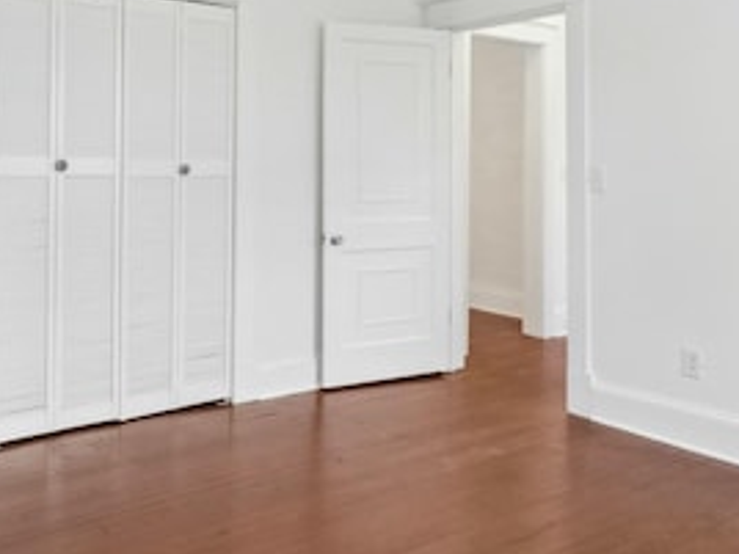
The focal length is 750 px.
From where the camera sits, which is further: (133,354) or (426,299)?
(426,299)

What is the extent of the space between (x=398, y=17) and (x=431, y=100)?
57 centimetres

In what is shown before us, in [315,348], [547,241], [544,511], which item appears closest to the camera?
[544,511]

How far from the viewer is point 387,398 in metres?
4.20

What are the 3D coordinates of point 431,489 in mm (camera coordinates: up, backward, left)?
(-791, -3034, -216)

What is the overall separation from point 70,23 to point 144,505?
2097 mm

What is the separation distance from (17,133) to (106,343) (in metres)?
1.07

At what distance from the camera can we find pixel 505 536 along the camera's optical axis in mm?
2682

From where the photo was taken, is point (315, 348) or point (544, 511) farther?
point (315, 348)

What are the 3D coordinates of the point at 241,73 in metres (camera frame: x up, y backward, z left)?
(1.08, -3.76, 0.68)

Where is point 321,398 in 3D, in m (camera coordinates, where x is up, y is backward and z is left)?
(-0.64, -4.17, 0.29)

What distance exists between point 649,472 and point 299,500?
1.45 metres

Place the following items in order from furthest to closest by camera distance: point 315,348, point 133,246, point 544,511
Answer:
1. point 315,348
2. point 133,246
3. point 544,511

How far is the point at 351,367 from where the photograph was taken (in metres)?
4.35

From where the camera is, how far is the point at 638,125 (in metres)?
3.61

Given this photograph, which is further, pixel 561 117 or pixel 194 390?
pixel 561 117

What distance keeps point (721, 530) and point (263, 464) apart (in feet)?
5.52

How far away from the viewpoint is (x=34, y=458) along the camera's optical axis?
10.4ft

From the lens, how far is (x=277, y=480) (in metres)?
3.06

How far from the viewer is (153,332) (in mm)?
3676

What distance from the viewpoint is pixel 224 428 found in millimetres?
3630

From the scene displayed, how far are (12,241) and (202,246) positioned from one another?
0.96m

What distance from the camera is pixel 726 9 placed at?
3260mm
